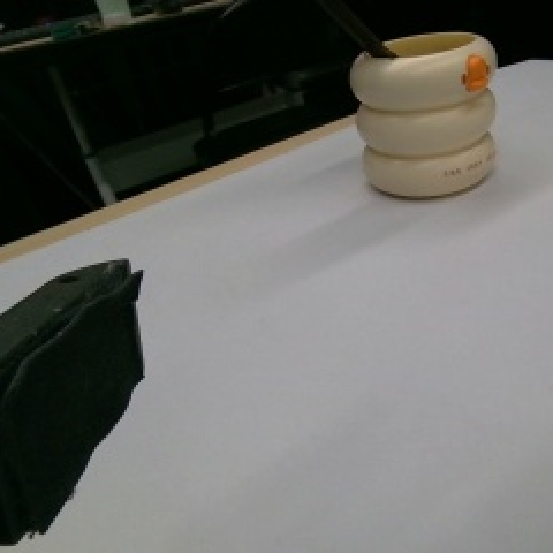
Question: What's the camera's distance to the holder located at [425, 111] in inches? No need to be exact.
Answer: 13 inches

Question: Please work out how wide the holder located at [425, 111] is. Measure in inches. No need to be exact.
Answer: 4 inches

